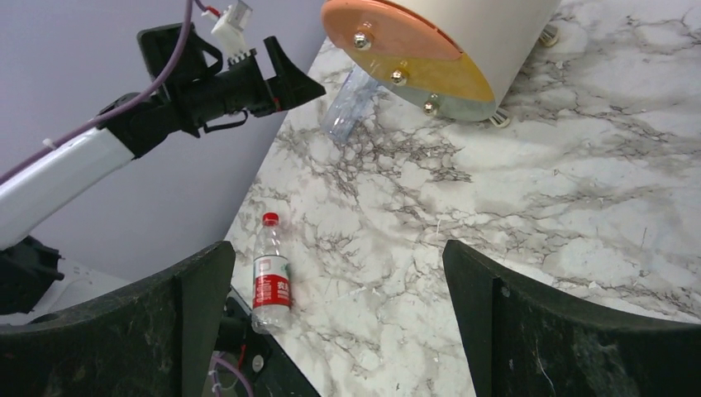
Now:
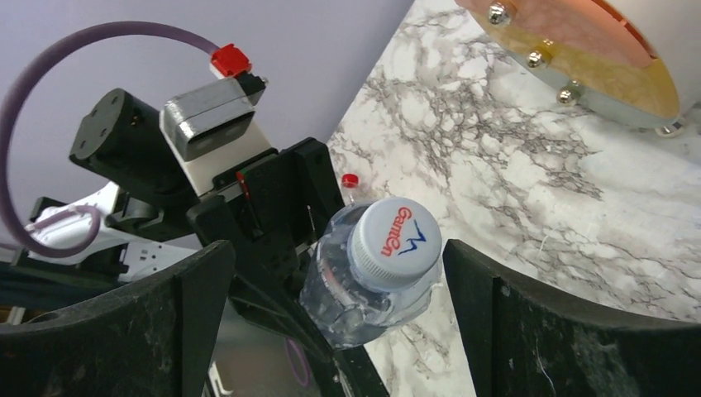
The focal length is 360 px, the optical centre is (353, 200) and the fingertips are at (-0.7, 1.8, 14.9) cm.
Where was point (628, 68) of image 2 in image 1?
[450, 63]
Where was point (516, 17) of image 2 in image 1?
[375, 43]
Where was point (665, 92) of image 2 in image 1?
[476, 77]
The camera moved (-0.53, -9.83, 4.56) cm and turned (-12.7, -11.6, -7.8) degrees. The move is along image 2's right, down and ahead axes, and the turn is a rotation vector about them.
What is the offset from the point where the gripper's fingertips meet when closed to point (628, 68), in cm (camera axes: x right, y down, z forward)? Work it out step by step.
Match in image 1: (450, 63)
Lens distortion: small
Corrected for the turn = (450, 63) rotated by (12.7, 11.6, 7.8) degrees = (581, -33)
Disparity in y = -33 - 68 = -101 px
Pixels from centre = -33 - 200 = -233 px
Depth = (focal length × move down - pixels from centre × move ahead) / disparity = (360 × (-9.83) - (-233) × 4.56) / (-101) = (-3538.8 - (-1062.48)) / (-101) = -2476.32 / (-101) = 24.5 cm
Right of the camera ≈ 19.1 cm
Down from the camera ≈ -9.2 cm
From the fingertips = (right, down, depth) - fingertips = (19.1, -9.2, 24.5) - (-0.7, 1.8, 14.9) = (19.8, -11.0, 9.6) cm
Between the fingers? no
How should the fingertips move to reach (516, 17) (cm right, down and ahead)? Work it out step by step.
Match in image 1: (375, 43)
Lens distortion: small
Corrected for the turn = (375, 43) rotated by (12.7, 11.6, 7.8) degrees = (490, -63)
Disparity in y = -63 - 17 = -80 px
Pixels from centre = -63 - 200 = -263 px
Depth = (focal length × move down - pixels from centre × move ahead) / disparity = (360 × (-9.83) - (-263) × 4.56) / (-80) = (-3538.8 - (-1199.28)) / (-80) = -2339.52 / (-80) = 29.2 cm
Right of the camera ≈ 13.4 cm
Down from the camera ≈ -15.1 cm
From the fingertips = (right, down, depth) - fingertips = (13.4, -15.1, 29.2) - (-0.7, 1.8, 14.9) = (14.1, -16.9, 14.3) cm
Between the fingers? no
